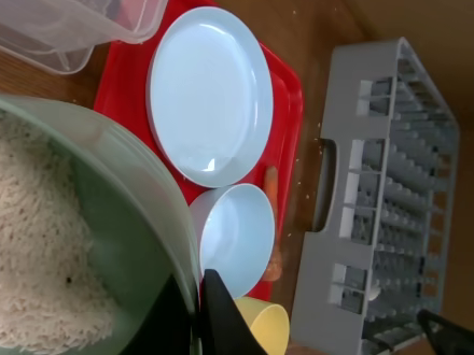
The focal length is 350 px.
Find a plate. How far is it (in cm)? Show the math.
Location: (210, 100)
Edges: (209, 8), (209, 186)
Span in the image = 186 - 8 = 178 px
Physical span ~ 18.4 cm
Distance = focal length * physical span / span in the image = 350 * 18.4 / 178 = 36.2 cm
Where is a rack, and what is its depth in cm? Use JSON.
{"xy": [373, 264], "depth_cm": 47.8}
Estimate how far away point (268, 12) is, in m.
0.455
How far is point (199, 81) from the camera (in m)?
0.369
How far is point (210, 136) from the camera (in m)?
0.385
